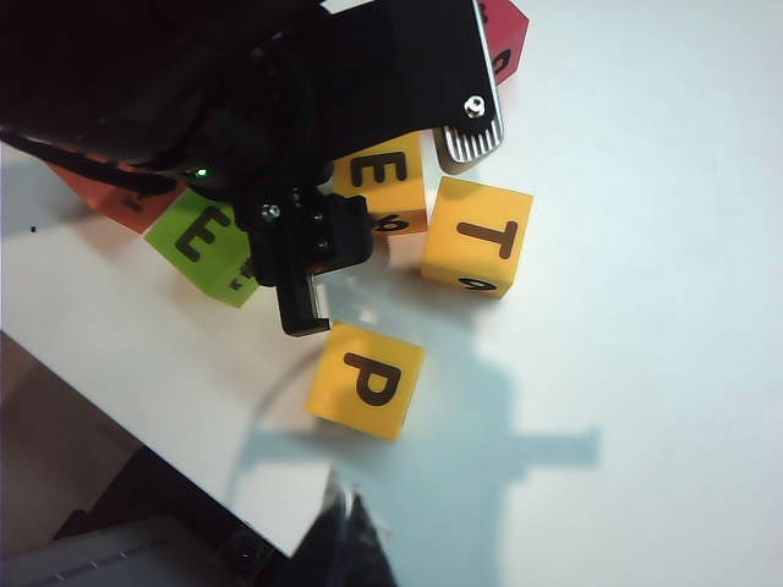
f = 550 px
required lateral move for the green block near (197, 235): left
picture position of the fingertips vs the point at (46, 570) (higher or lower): higher
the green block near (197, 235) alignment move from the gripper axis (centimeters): left 10.6, down 5.2
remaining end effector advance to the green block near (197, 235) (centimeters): 21.3
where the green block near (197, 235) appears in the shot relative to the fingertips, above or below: above
